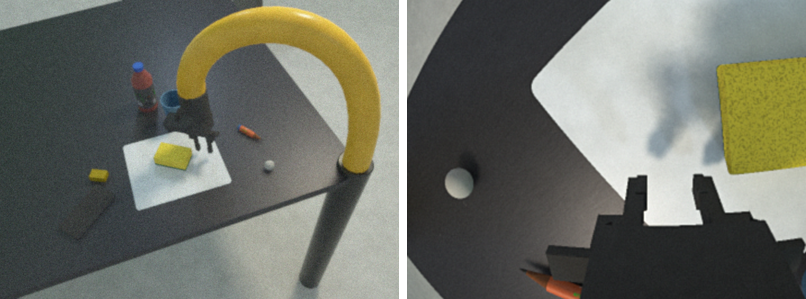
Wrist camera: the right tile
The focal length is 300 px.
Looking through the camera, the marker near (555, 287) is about twenty-four centimetres away.
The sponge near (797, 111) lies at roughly thirteen centimetres from the camera.
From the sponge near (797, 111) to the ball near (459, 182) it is twenty-five centimetres.
